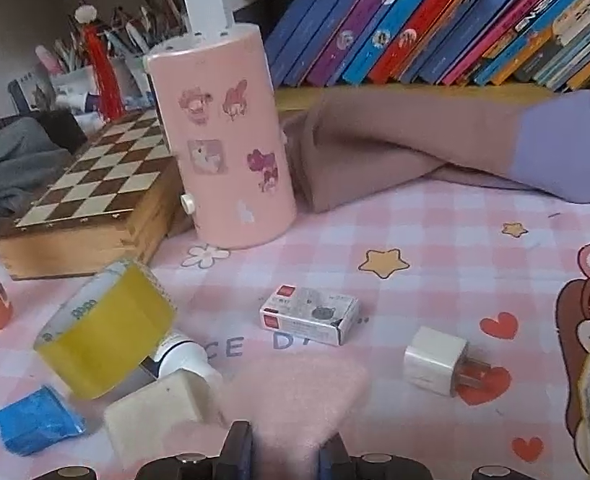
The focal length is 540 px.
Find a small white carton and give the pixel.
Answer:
[309, 314]

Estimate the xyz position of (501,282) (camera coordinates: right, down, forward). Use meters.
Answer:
(0.139, 0.026, 0.346)

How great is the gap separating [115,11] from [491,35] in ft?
1.842

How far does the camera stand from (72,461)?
27.1 cm

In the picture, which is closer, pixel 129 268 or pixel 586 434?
pixel 586 434

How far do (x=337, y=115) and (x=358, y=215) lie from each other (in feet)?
0.351

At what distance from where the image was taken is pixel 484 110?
0.442m

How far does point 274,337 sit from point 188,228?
167 millimetres

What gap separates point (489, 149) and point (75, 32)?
2.160 ft

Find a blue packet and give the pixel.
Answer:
[38,422]

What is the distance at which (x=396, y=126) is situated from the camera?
1.506 feet

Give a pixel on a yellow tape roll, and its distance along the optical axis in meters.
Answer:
[110,332], 0.279 meters

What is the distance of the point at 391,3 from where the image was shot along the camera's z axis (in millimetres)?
526

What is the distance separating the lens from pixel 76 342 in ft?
0.894

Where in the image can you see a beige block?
(161, 415)

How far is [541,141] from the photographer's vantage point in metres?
0.413

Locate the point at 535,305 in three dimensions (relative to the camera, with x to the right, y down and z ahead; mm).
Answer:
(155, 39, 322)

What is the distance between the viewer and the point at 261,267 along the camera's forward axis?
39.7 centimetres

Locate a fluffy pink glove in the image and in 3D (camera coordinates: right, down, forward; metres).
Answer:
[298, 397], at (0.001, 0.039, 0.129)

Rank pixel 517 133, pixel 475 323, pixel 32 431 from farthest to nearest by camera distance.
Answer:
pixel 517 133, pixel 475 323, pixel 32 431

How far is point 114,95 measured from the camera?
1.903ft

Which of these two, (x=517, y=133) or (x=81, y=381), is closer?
(x=81, y=381)
